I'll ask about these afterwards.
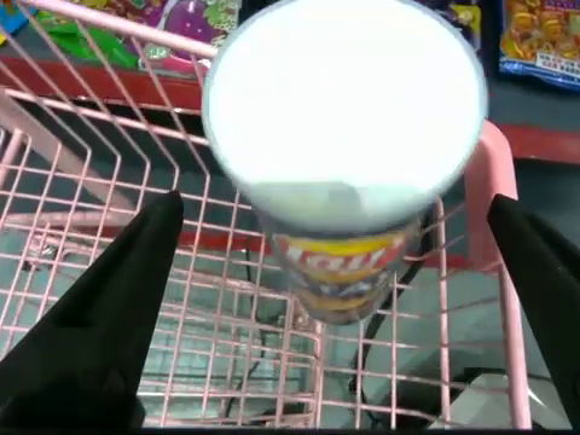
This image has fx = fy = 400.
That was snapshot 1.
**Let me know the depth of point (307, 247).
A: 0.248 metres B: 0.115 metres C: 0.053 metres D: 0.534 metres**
B: 0.115 metres

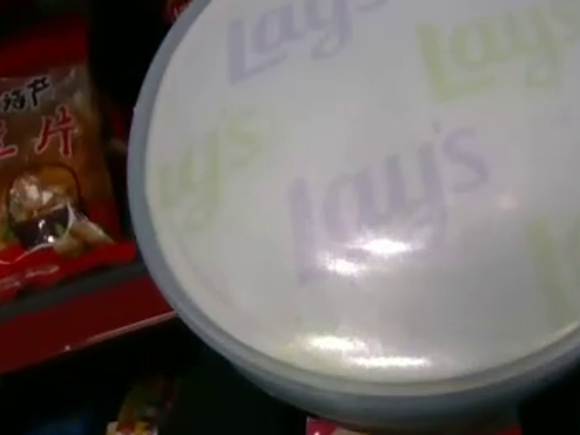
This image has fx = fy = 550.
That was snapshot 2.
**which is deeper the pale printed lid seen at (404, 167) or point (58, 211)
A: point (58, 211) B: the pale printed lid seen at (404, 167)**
A: point (58, 211)

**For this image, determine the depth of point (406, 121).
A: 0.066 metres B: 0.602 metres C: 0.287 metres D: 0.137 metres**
A: 0.066 metres

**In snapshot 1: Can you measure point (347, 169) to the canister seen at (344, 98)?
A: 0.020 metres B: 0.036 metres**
A: 0.020 metres

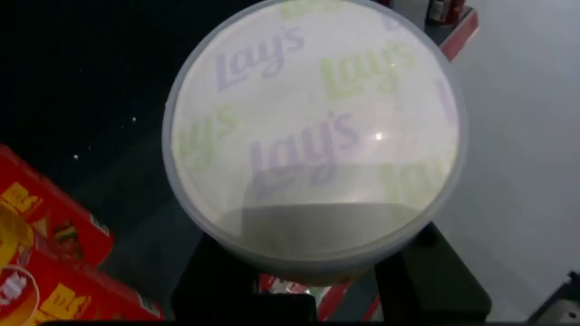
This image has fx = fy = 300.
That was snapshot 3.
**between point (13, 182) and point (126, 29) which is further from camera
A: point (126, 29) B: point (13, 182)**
A: point (126, 29)

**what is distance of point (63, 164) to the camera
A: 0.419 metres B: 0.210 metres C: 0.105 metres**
A: 0.419 metres

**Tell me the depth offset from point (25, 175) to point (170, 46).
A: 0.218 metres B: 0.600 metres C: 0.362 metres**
A: 0.218 metres

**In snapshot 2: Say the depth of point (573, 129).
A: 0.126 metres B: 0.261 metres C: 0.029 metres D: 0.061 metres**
D: 0.061 metres

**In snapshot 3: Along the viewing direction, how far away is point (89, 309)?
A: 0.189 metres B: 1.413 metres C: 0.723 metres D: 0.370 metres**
A: 0.189 metres

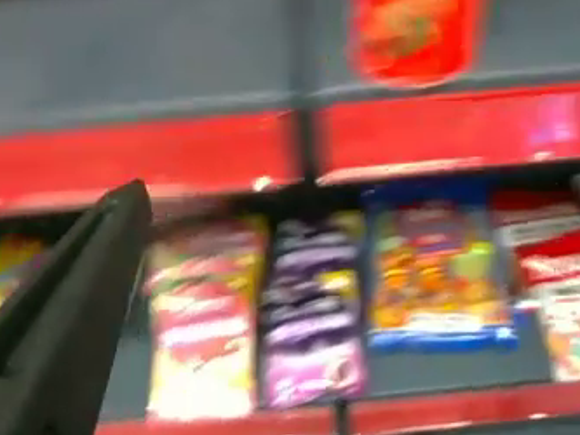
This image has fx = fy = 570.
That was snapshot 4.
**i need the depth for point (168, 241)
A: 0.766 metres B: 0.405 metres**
A: 0.766 metres

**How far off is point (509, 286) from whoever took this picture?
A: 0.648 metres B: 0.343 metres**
A: 0.648 metres

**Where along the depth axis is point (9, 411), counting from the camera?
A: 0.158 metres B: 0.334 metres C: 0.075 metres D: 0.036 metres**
C: 0.075 metres

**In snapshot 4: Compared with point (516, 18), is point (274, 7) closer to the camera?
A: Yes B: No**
B: No

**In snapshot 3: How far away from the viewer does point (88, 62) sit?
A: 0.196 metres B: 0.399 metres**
B: 0.399 metres

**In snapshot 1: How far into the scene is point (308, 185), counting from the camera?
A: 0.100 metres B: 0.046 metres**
A: 0.100 metres

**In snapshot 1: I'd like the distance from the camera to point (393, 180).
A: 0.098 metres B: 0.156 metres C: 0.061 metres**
A: 0.098 metres

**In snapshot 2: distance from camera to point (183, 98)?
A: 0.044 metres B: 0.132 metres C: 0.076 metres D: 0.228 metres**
C: 0.076 metres

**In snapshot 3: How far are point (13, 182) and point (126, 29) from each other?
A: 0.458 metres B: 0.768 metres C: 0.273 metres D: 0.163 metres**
C: 0.273 metres

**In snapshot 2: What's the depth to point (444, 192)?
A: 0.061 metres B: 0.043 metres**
A: 0.061 metres

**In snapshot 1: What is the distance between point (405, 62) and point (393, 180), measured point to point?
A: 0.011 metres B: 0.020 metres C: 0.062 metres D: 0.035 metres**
D: 0.035 metres

